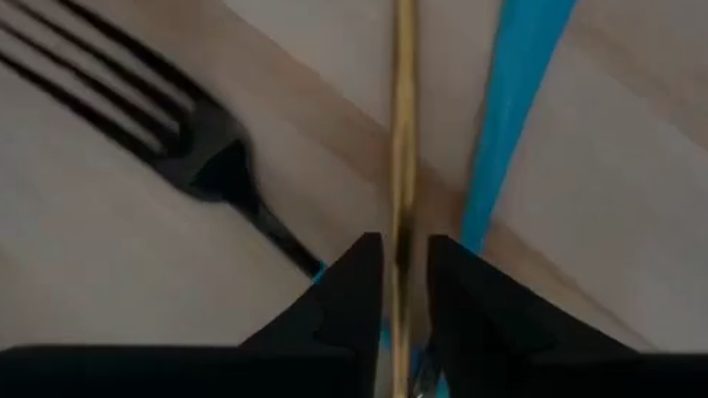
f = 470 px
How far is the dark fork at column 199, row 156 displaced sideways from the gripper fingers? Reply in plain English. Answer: To be in line with the dark fork at column 199, row 156, the fingertips should slide 53 millimetres left.
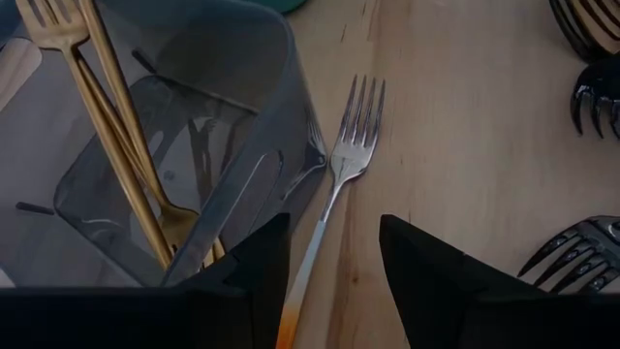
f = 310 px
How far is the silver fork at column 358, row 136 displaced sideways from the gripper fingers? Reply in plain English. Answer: To be in line with the silver fork at column 358, row 136, the fingertips should slide 15 millimetres right.
